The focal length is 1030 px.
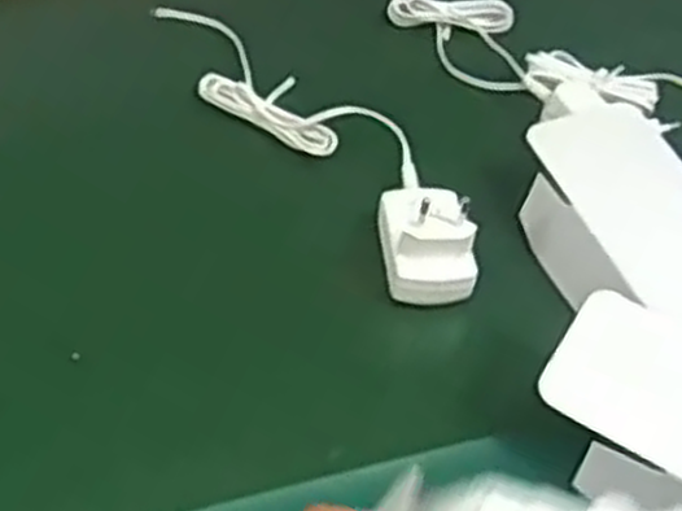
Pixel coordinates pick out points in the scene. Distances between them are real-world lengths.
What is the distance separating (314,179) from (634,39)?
25.0cm

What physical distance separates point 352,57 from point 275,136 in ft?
0.287

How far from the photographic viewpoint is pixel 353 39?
2.115 feet

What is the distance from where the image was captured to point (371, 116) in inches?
22.02

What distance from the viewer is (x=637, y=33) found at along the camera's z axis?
26.91 inches

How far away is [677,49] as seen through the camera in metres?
0.673

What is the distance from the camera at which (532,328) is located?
0.505 metres

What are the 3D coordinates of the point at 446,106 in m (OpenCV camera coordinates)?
(0.061, -0.086, 0.602)

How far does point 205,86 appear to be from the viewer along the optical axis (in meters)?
0.594

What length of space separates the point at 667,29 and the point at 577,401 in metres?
0.355

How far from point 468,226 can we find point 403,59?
0.184 meters

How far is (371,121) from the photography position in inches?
22.05

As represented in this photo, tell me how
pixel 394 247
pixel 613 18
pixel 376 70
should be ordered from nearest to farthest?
pixel 394 247, pixel 376 70, pixel 613 18

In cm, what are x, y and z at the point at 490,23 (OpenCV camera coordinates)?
(9.4, -14.5, 64.9)

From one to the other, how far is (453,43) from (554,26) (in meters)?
0.081

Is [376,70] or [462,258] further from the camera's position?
[376,70]

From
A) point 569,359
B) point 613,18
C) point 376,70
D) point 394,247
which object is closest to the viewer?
point 569,359

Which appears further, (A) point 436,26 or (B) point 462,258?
(A) point 436,26

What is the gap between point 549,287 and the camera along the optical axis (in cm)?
51.4

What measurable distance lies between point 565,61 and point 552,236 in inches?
5.41

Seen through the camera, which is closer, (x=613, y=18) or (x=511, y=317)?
(x=511, y=317)

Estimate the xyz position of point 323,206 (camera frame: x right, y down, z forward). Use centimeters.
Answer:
(-1.0, -2.7, 57.4)

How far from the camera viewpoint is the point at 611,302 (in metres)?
0.447
